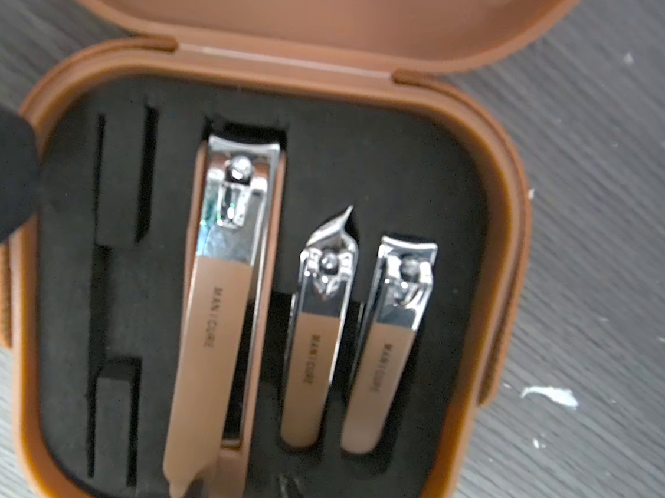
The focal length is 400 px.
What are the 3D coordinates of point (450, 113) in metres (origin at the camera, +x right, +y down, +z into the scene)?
(0.021, -0.024, 0.083)

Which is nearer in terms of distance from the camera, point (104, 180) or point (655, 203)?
point (104, 180)

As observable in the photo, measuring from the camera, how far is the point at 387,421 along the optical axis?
9.6 centimetres

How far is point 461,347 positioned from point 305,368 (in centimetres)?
3.4

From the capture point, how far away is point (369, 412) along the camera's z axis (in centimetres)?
9.3

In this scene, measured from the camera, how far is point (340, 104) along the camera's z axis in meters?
0.081

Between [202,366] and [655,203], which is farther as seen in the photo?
[655,203]

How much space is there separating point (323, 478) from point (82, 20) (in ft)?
0.370

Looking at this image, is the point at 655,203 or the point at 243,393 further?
the point at 655,203

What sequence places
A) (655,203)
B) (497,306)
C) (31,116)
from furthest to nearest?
(655,203)
(497,306)
(31,116)

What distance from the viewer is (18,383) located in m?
0.075

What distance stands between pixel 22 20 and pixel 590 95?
0.428 feet

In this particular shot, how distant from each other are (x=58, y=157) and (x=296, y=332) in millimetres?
60

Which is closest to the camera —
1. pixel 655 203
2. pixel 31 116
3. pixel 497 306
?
pixel 31 116

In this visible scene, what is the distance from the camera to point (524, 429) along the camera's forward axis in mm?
120

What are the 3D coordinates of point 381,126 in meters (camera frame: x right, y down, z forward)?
(0.009, -0.023, 0.083)

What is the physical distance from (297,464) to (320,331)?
0.031 m

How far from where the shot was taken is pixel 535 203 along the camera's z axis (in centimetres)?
10.8

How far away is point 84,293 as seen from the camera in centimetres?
7.7

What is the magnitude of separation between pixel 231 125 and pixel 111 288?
42 mm

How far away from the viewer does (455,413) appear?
0.308 feet

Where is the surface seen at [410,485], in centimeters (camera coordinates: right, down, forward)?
(1.7, 5.2, 9.7)

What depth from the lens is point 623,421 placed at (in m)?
0.124
